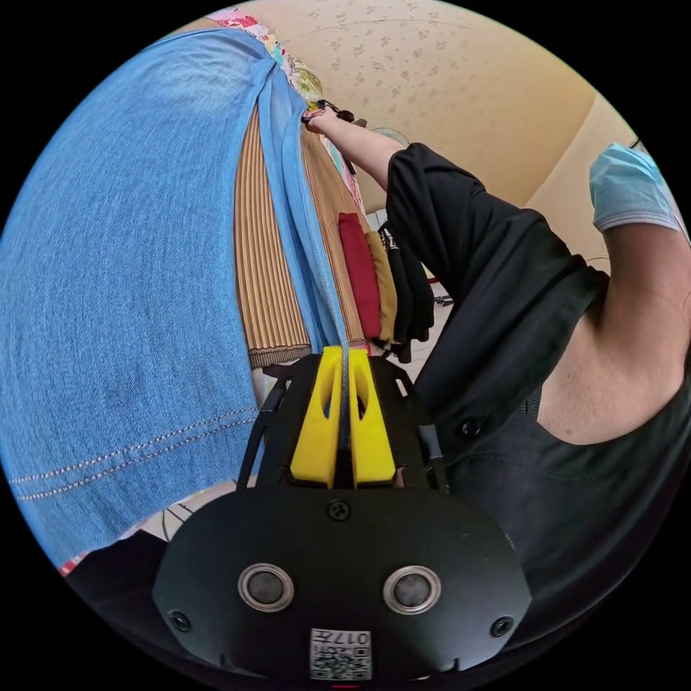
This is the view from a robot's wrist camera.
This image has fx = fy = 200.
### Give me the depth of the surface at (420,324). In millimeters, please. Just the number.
623

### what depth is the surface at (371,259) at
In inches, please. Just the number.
22.0

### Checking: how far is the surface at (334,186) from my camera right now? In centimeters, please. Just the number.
60.5

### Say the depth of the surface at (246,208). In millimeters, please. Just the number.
165

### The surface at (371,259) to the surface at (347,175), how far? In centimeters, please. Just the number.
93.1

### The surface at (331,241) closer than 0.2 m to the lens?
No

